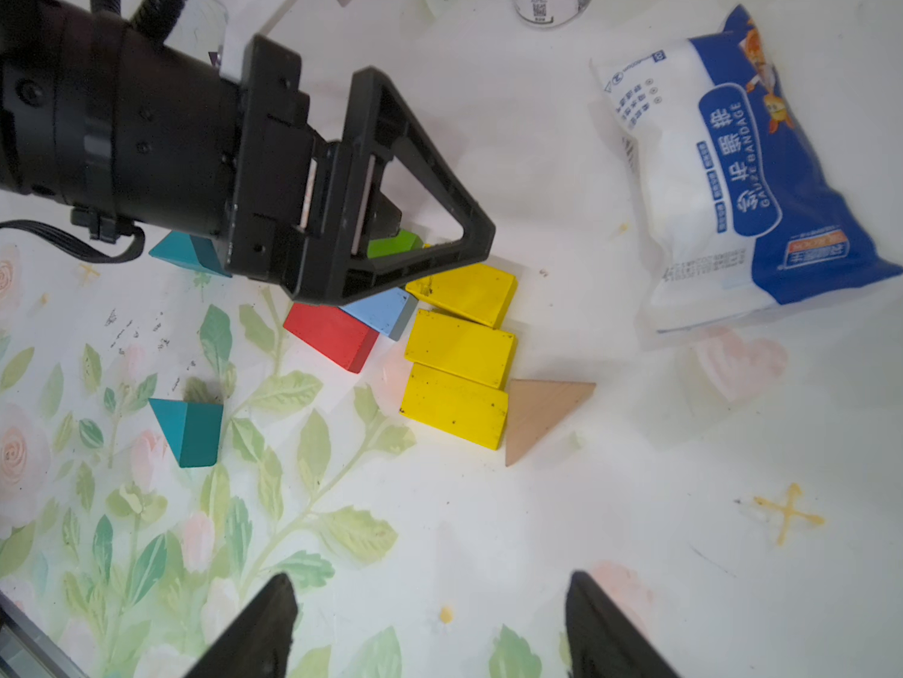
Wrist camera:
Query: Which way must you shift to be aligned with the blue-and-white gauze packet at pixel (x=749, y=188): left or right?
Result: Right.
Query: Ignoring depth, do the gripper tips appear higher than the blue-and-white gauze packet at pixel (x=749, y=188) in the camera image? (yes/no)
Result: No.
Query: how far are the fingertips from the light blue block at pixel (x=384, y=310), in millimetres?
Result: Approximately 176 millimetres.
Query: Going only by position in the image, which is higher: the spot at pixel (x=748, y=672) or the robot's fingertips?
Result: The robot's fingertips.
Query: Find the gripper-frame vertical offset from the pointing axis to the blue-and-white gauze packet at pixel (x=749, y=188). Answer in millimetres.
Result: Up by 71 millimetres.
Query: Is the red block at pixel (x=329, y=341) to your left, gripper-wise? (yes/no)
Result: Yes.
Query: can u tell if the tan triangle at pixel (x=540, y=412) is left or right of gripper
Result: Right.
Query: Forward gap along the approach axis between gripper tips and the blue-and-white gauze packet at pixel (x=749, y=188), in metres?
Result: Approximately 0.131 metres.
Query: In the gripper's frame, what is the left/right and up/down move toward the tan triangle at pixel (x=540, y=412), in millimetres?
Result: Right by 53 millimetres, then down by 23 millimetres.
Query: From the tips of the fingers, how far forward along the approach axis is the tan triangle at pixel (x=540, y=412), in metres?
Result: Approximately 0.104 metres.
